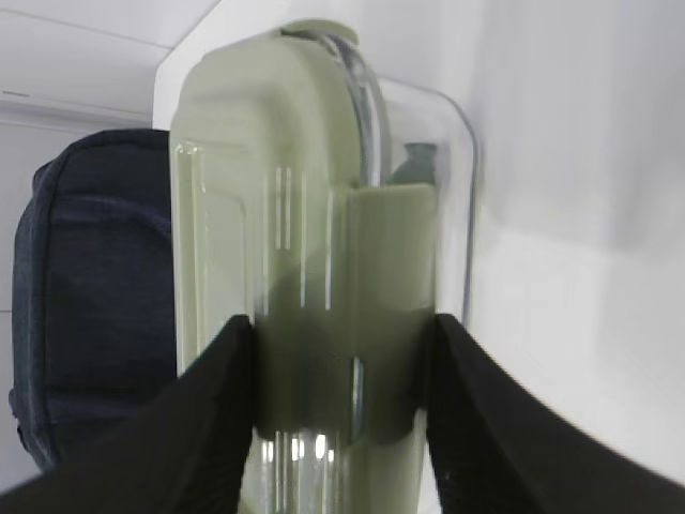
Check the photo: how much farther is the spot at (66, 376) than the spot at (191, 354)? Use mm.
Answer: 130
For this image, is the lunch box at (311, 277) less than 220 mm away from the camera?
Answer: yes
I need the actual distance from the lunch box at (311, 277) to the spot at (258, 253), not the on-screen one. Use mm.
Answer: 17
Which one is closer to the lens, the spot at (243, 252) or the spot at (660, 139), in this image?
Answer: spot at (243, 252)
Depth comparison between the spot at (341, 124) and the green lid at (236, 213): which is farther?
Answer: green lid at (236, 213)
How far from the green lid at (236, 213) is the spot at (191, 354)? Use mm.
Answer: 63
